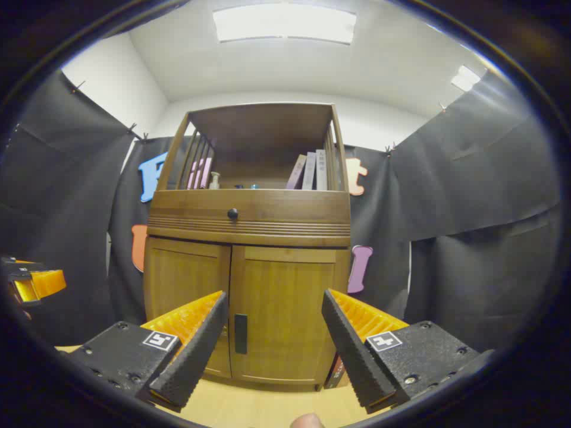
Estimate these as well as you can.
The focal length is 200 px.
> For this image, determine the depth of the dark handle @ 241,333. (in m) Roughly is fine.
0.36
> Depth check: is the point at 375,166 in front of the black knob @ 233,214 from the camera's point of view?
Nope.
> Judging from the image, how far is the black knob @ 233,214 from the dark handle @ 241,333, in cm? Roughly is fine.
33
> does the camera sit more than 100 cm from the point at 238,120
Nope.
